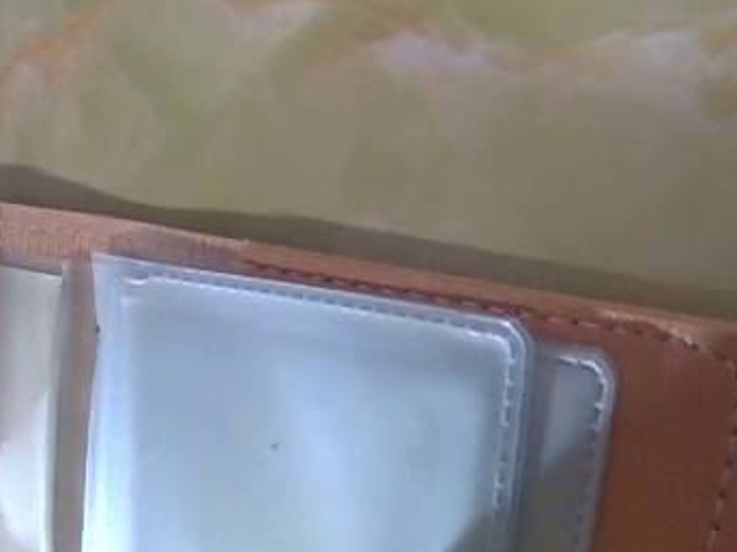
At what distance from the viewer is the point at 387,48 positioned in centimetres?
9.4

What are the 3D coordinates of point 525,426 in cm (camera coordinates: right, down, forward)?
(1.6, 1.5, 8.3)

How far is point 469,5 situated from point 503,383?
1.54 inches

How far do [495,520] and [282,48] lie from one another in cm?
5.9

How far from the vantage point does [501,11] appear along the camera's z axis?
0.087 meters

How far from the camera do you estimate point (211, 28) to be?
10.6 cm

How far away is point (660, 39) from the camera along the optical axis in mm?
79

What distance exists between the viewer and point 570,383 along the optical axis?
81mm

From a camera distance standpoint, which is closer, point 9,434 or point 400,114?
point 400,114

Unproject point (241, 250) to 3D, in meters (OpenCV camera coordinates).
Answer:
(-0.015, -0.003, 0.101)

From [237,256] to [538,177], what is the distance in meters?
0.037

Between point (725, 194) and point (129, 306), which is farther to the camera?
point (129, 306)

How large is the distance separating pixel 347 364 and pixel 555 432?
0.078 feet

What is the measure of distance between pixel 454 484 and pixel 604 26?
0.156 feet

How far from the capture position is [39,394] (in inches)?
4.69

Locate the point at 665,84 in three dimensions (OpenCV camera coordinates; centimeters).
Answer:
(2.7, -1.7, 7.9)

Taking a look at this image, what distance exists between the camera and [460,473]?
0.282ft

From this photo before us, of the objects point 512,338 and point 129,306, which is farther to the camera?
point 129,306

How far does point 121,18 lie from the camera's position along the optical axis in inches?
4.51

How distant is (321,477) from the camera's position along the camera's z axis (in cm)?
9.4
